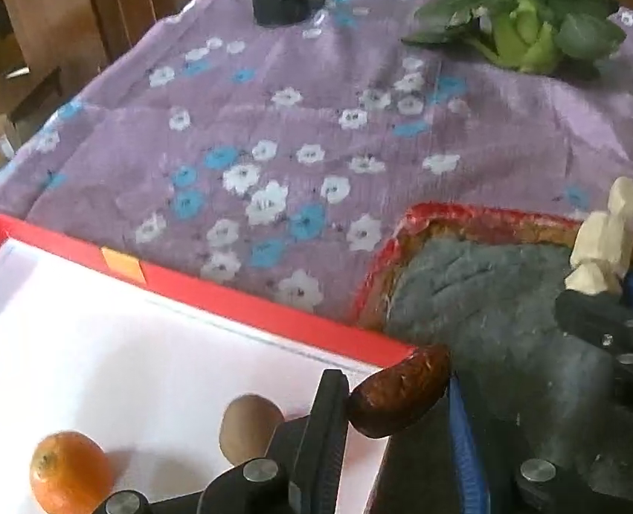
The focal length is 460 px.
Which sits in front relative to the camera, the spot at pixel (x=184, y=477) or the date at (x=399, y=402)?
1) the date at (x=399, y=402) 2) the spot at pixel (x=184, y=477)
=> 1
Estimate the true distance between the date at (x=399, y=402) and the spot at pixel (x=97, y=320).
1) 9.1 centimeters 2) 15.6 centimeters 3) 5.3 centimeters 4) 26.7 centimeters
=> 2
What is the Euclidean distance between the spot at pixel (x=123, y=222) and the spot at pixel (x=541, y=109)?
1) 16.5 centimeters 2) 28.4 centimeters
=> 2
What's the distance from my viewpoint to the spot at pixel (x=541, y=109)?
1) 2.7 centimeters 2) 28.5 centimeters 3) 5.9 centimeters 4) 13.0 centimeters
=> 2
